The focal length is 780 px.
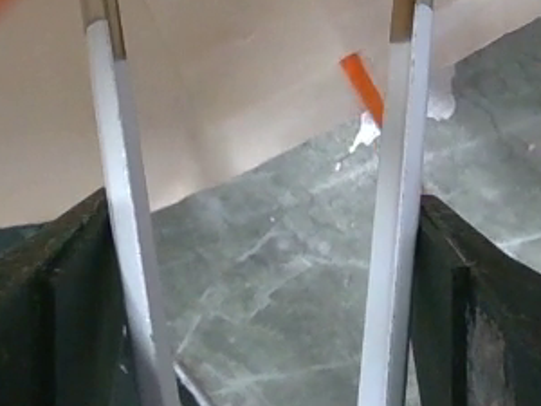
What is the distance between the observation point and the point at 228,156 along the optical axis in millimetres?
257

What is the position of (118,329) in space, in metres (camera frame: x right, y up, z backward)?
(-0.026, -0.021, -0.139)

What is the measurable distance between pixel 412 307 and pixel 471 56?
104 mm

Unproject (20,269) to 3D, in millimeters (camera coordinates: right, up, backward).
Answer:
(-33, -9, -106)

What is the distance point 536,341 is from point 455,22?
14.2 centimetres

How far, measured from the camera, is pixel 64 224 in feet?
0.42

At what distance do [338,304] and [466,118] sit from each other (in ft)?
0.24

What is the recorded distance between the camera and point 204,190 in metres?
0.26

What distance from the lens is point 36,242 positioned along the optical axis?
11.9 centimetres

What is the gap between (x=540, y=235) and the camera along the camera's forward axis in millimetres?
214

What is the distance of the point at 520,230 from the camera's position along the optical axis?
216 millimetres

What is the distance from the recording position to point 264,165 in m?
0.25

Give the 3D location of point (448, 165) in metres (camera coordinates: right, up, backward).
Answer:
(0.050, 0.011, -0.221)

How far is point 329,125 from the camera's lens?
0.801 ft

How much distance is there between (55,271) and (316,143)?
0.15 m

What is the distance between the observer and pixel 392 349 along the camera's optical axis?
12.7 centimetres
